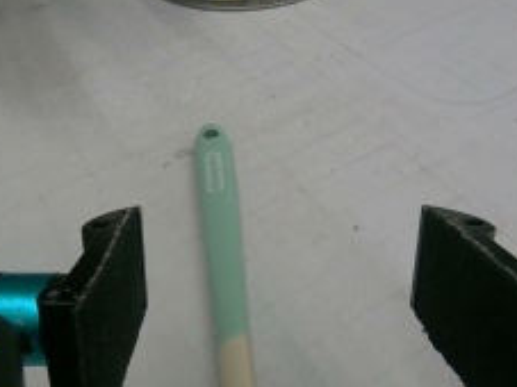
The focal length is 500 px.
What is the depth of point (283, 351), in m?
0.159
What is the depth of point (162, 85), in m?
0.259
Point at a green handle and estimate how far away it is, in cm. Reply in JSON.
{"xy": [215, 151], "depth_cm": 21.9}
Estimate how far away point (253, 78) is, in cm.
25.7
